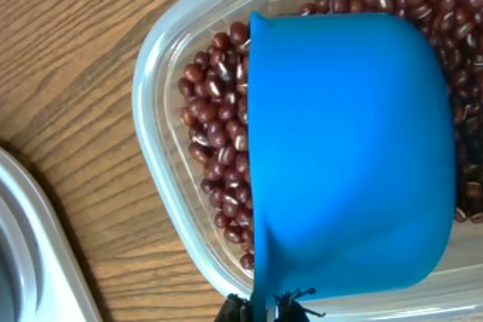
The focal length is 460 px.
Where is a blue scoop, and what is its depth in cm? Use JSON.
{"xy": [349, 113], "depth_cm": 10.2}
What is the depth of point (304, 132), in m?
0.10
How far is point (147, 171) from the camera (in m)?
0.26
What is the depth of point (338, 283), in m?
0.11
